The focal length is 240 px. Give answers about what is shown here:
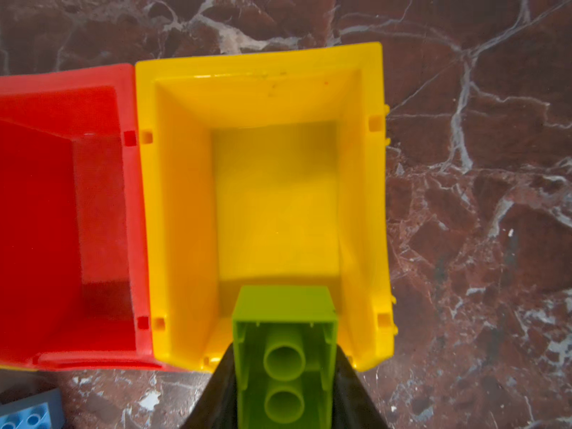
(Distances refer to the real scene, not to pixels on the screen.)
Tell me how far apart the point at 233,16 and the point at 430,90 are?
0.532 feet

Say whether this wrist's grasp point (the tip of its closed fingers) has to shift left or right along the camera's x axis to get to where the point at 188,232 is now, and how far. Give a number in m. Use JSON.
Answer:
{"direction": "left", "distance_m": 0.058}

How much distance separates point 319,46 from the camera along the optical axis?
0.189 m

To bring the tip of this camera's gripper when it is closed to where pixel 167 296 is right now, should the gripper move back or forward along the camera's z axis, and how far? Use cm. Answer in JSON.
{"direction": "forward", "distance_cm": 3.1}

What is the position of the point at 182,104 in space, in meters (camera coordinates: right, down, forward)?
(-0.062, -0.062, 0.144)

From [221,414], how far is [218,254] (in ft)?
0.459

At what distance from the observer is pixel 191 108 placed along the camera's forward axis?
0.150 meters

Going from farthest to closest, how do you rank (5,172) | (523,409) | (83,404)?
(83,404) → (523,409) → (5,172)

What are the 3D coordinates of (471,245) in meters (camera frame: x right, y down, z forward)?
(0.144, 0.023, 0.191)

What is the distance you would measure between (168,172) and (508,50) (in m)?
0.251

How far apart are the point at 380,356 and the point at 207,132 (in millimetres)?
176

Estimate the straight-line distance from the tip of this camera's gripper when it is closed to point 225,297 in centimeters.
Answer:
11.4

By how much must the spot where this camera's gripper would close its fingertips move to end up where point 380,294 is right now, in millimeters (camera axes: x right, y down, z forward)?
(50, -14, 28)

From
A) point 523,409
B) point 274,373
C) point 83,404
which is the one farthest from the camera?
point 83,404

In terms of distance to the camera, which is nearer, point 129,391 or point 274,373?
point 274,373

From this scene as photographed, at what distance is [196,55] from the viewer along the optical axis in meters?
0.194

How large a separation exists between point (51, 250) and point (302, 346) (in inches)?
8.83

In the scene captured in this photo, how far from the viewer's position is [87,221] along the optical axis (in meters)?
0.202

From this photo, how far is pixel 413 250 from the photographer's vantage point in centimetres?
19.3

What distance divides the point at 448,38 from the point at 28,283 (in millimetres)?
353

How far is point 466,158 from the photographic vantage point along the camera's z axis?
0.617 ft

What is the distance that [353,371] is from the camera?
76mm

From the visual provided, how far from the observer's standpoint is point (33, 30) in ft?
0.657

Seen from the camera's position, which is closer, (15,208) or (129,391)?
(15,208)

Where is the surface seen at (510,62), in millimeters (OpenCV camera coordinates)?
(166, -105, 183)

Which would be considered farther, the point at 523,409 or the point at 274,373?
the point at 523,409

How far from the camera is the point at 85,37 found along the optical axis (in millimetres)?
198
